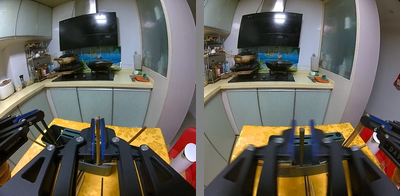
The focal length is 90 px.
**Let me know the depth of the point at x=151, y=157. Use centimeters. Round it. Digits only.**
5

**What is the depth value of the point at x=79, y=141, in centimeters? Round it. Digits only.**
7

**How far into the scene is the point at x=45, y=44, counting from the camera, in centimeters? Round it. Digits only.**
119

